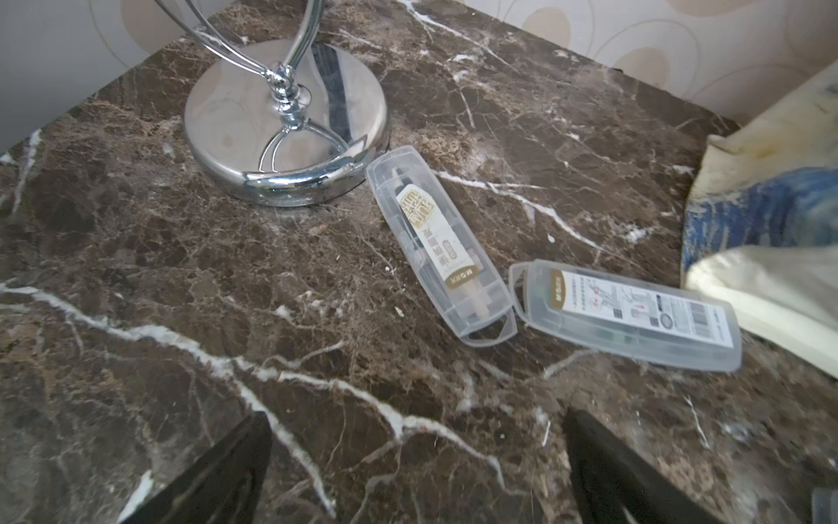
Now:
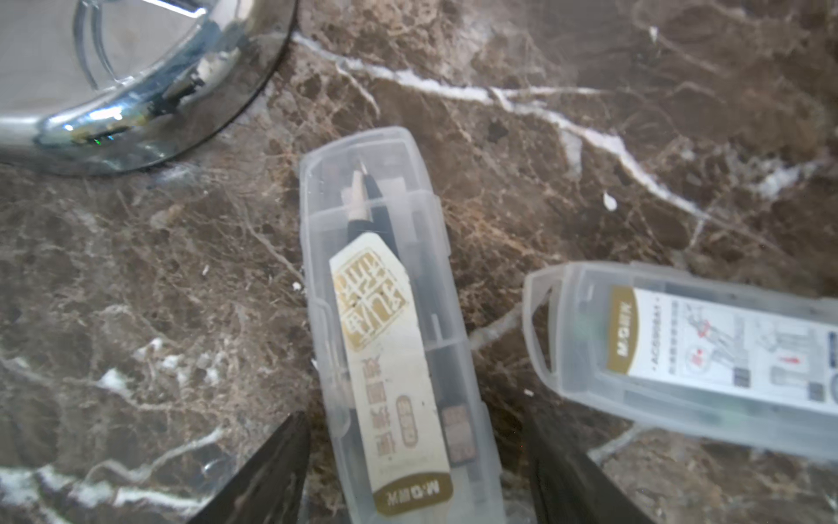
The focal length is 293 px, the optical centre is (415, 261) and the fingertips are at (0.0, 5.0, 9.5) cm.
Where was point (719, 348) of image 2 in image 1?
[605, 299]
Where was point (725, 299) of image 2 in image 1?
[606, 278]
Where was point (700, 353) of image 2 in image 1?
[596, 301]
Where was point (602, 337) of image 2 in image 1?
[548, 293]
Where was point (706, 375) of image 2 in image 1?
[601, 311]
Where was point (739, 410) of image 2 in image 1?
[619, 330]
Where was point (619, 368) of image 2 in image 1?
[557, 306]
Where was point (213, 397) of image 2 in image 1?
[339, 323]
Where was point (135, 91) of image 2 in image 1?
[301, 174]
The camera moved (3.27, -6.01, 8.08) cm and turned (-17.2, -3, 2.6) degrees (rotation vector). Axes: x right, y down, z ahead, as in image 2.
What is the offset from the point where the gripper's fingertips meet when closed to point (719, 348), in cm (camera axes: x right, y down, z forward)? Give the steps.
Same point in image 1: (605, 299)
Lens distortion: small
With the camera's turn undone = (605, 299) rotated by (17.2, 3, -2.6) degrees = (629, 201)
Disparity in y = 201 − 348 = -147 px
Pixels from centre = 201 − 261 = -60 px
Depth = (focal length × move down − pixels from centre × move ahead) ÷ disparity = (293 × (-6.01) − (-60) × 8.08) ÷ (-147) = (-1760.93 − (-484.8)) ÷ (-147) = -1276.13 ÷ (-147) = 8.7 cm
Right of the camera ≈ 9.1 cm
Down from the camera ≈ 2.4 cm
From the fingertips = (right, down, depth) − fingertips = (9.1, 2.4, 8.7) − (0.0, 5.0, 9.5) = (9.1, -2.6, -0.8) cm
If I closed now, would that point be between the fingertips? no
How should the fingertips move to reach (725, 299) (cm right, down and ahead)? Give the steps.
Same point in image 1: (606, 278)
Lens distortion: small
With the camera's turn undone = (606, 278) rotated by (17.2, 3, -2.6) degrees = (634, 178)
Disparity in y = 178 − 299 = -121 px
Pixels from centre = 178 − 261 = -83 px
Depth = (focal length × move down − pixels from centre × move ahead) ÷ disparity = (293 × (-6.01) − (-83) × 8.08) ÷ (-121) = (-1760.93 − (-670.64)) ÷ (-121) = -1090.29 ÷ (-121) = 9.0 cm
Right of the camera = (x − centre x) × depth ÷ focal length = (725 − 415) × 9.0 ÷ 293 = 9.5 cm
Down from the camera = (y − centre y) × depth ÷ focal length = (299 − 261) × 9.0 ÷ 293 = 1.2 cm
From the fingertips = (right, down, depth) − fingertips = (9.5, 1.2, 9.0) − (0.0, 5.0, 9.5) = (9.5, -3.8, -0.5) cm
If I closed now, would that point be between the fingertips? no
